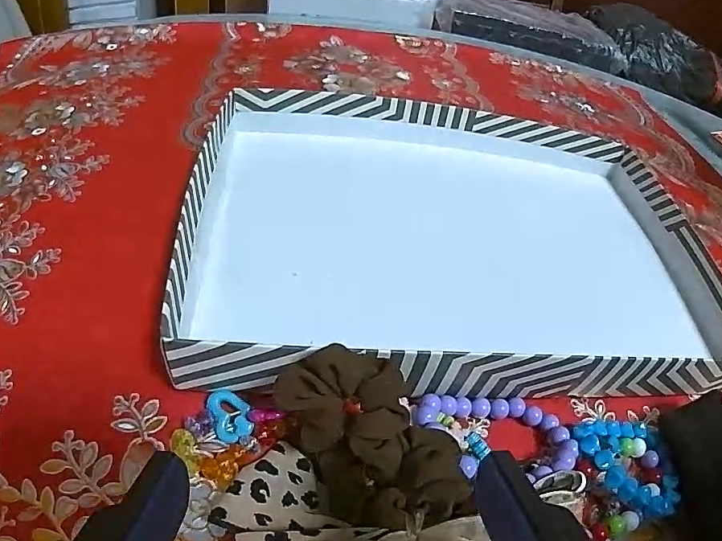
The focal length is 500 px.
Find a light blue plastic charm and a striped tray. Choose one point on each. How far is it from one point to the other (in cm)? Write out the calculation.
Light blue plastic charm: pixel (228, 411), depth ~ 20.3 cm
Striped tray: pixel (197, 363), depth ~ 19.1 cm
Gap across the image ~ 2.3 cm
Depth gap = 20.3 - 19.1 = 1.2 cm
Total distance = sqrt(gap across the image**2 + depth gap**2) = sqrt(2.3**2 + 1.2**2) = 2.6 cm
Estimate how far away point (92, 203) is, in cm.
28.5
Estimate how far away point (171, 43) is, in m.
0.475
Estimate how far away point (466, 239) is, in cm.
29.0
